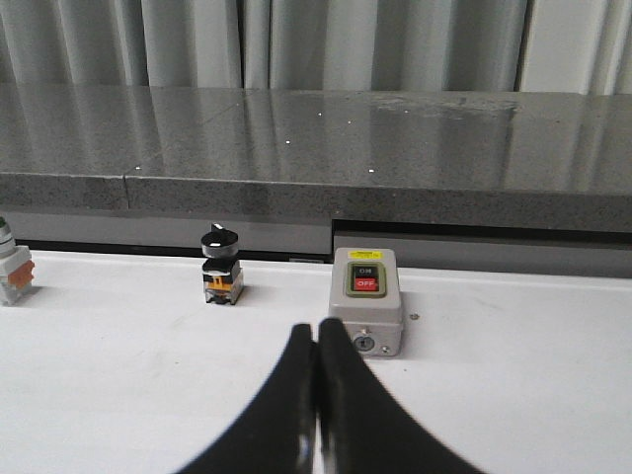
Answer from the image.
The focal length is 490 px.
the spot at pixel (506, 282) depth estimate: 502 mm.
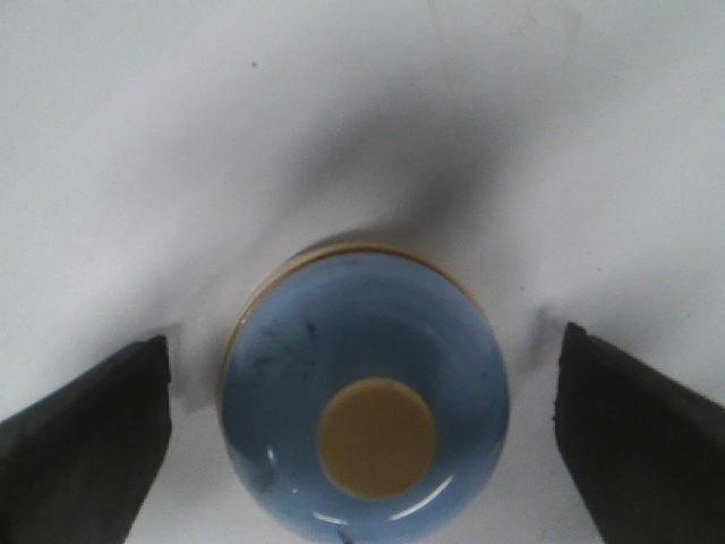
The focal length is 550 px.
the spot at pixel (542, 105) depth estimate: 136 mm.
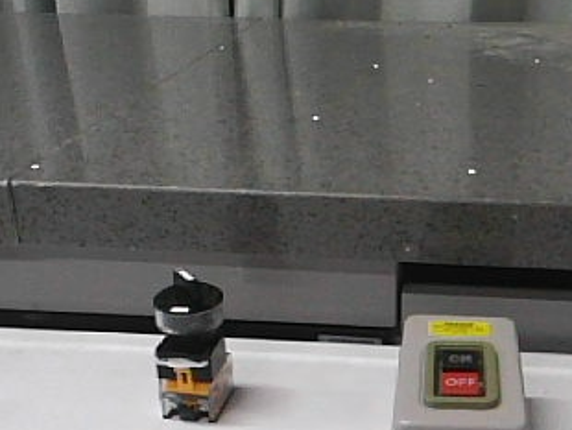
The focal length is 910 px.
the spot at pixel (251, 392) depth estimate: 492 mm.
